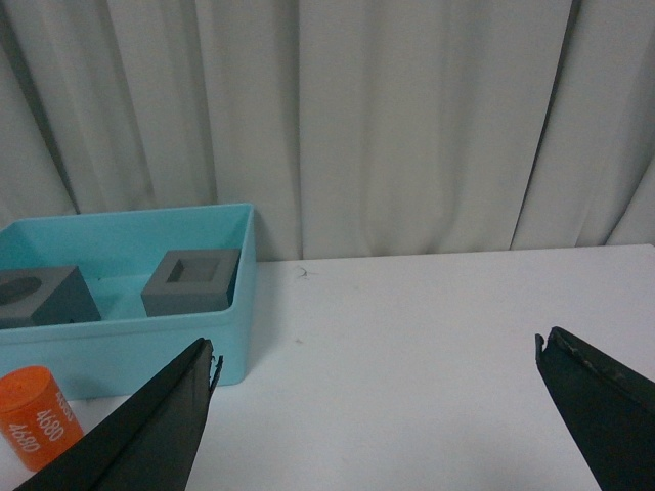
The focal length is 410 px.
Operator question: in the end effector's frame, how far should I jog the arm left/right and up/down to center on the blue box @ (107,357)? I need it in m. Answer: Left 0.213 metres and down 0.205 metres.
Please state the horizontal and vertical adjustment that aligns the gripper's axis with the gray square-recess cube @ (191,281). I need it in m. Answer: Left 0.162 metres and down 0.189 metres.
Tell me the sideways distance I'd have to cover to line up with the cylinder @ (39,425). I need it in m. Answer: Left 0.238 metres.
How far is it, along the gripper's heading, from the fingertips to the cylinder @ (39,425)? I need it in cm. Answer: ~13.1 centimetres.
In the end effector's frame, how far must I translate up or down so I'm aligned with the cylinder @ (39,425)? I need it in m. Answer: Down 0.211 metres.
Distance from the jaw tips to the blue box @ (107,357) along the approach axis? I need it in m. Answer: ~0.199 metres.
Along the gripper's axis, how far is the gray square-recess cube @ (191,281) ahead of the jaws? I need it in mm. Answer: ~300 millimetres.
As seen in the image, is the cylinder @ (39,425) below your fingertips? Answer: Yes.
